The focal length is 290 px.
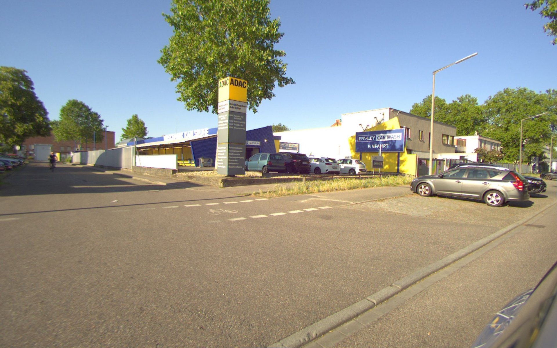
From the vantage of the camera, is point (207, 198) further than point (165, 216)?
Yes

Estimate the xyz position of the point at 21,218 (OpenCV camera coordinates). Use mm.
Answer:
(-5654, 1027, 6431)

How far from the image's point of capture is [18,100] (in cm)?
4544

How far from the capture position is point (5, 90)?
146ft

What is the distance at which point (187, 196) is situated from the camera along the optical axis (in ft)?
35.8

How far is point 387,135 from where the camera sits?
3104 centimetres

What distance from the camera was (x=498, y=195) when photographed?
11.4 metres

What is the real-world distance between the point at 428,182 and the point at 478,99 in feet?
263

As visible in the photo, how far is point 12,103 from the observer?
45165 millimetres

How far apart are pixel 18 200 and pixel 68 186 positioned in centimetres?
480

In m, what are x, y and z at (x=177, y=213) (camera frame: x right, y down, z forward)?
(-2.62, 1.10, 7.74)

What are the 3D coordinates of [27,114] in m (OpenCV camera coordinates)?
(-40.89, -9.03, 47.70)

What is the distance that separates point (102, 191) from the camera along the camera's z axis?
38.8 feet

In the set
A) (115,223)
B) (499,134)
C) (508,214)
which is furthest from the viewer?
(499,134)

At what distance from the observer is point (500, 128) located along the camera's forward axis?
71907 mm

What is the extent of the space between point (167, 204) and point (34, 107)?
54358 millimetres

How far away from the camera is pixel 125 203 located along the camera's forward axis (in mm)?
8863

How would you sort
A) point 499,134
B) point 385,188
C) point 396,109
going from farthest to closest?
1. point 499,134
2. point 396,109
3. point 385,188

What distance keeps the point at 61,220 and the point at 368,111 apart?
34.8 m

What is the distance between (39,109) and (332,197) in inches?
2226

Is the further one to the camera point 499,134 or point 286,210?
point 499,134

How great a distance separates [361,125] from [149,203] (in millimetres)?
32204

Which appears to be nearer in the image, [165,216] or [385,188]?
[165,216]
